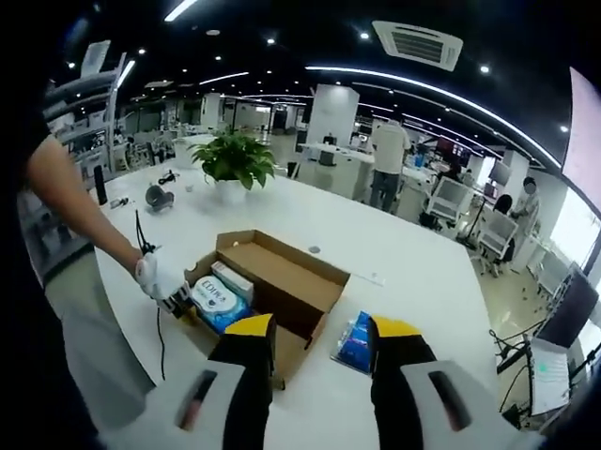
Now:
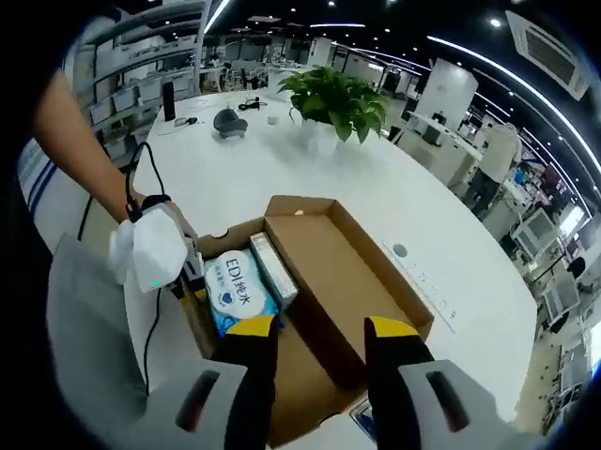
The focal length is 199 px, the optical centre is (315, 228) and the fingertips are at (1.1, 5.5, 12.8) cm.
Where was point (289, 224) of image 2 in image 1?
[233, 250]
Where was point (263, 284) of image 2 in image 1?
[229, 290]
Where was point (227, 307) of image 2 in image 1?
[214, 308]
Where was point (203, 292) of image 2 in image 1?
[194, 308]
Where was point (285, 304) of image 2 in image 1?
[248, 297]
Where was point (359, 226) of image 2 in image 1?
[279, 241]
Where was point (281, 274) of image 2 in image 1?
[239, 279]
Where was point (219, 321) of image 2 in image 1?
[211, 319]
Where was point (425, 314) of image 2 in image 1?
[344, 275]
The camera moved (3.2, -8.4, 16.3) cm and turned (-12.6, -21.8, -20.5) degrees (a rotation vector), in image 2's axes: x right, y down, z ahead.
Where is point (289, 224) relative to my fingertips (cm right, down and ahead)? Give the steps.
In image 1: (233, 250)
Lens distortion: small
Without the rotation = (233, 250) rotated by (12.6, 21.8, 20.5) degrees = (317, 191)
Disparity in y = 191 - 224 = -33 px
Pixels from centre = 191 - 228 = -37 px
Depth = (focal length × move down - pixels from centre × move ahead) / disparity = (199 × (-8.4) - (-37) × 16.3) / (-33) = (-1671.6 - (-603.1)) / (-33) = -1068.5 / (-33) = 32.4 cm
Right of the camera = (x - centre x) × depth / focal length = (289 - 315) × 32.4 / 199 = -4.2 cm
Down from the camera = (y - centre y) × depth / focal length = (224 - 228) × 32.4 / 199 = -0.7 cm
Offset = (right, down, depth) - fingertips = (-4.2, -0.7, 32.4) - (1.1, 5.5, 12.8) = (-5.3, -6.2, 19.6) cm
Is that point where the fingertips would close? no
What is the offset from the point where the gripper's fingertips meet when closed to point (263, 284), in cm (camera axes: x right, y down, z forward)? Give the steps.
In image 1: (229, 290)
Lens distortion: small
Without the rotation = (229, 290) rotated by (12.6, 21.8, 20.5) degrees = (303, 224)
Disparity in y = 224 - 284 = -60 px
Pixels from centre = 224 - 228 = -4 px
Depth = (focal length × move down - pixels from centre × move ahead) / disparity = (199 × (-8.4) - (-4) × 16.3) / (-60) = (-1671.6 - (-65.2)) / (-60) = -1606.4 / (-60) = 26.8 cm
Right of the camera ≈ -7.4 cm
Down from the camera ≈ 7.9 cm
Offset = (right, down, depth) - fingertips = (-7.4, 7.9, 26.8) - (1.1, 5.5, 12.8) = (-8.5, 2.4, 14.0) cm
Is that point where the fingertips would close? no
